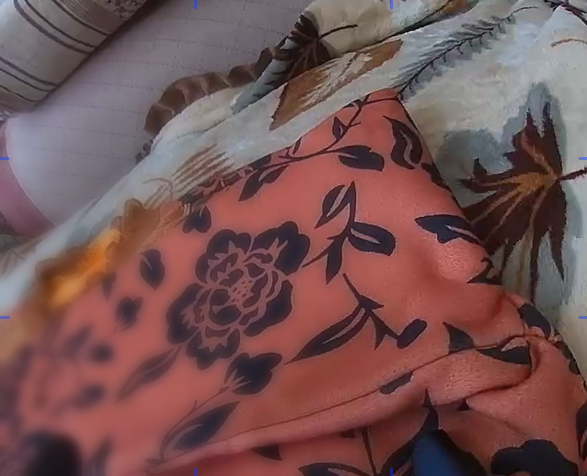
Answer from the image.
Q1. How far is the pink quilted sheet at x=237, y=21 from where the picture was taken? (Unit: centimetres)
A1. 43.5 centimetres

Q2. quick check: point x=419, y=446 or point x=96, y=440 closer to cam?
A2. point x=419, y=446

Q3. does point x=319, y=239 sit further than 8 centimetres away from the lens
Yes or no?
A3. yes

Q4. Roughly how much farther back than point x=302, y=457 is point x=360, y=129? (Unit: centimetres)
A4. 9.1 centimetres

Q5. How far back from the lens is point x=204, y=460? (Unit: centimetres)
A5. 10.5 centimetres

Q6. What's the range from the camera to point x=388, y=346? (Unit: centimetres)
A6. 10.7 centimetres

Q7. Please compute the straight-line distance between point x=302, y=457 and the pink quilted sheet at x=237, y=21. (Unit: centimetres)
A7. 47.3 centimetres

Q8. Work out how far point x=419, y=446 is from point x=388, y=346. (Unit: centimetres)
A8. 3.0 centimetres

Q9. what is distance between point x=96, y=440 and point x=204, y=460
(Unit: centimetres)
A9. 5.3 centimetres

